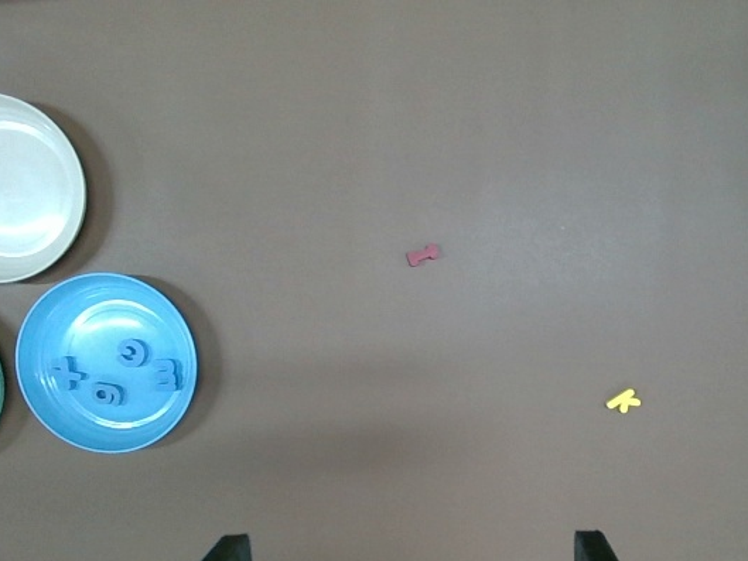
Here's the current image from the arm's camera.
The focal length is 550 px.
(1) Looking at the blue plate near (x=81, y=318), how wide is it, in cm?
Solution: around 19.5 cm
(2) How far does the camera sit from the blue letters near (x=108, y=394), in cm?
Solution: around 60.5 cm
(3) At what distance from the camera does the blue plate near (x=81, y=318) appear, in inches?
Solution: around 23.6 in
